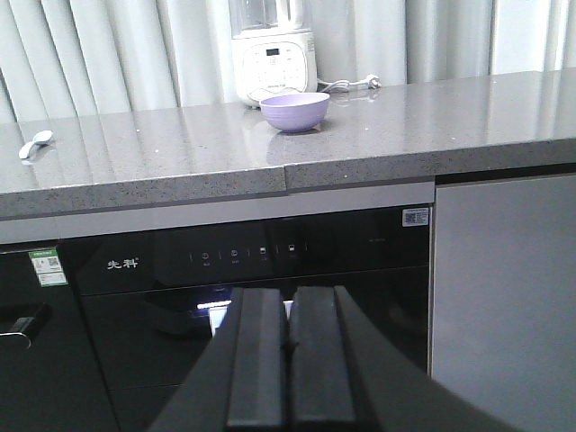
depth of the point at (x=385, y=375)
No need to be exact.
Somewhere near 8 cm.
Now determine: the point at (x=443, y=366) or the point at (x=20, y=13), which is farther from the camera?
Looks like the point at (x=20, y=13).
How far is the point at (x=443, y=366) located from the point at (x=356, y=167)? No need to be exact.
Estimated: 42 cm.
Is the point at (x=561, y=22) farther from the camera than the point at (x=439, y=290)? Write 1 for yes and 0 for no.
1
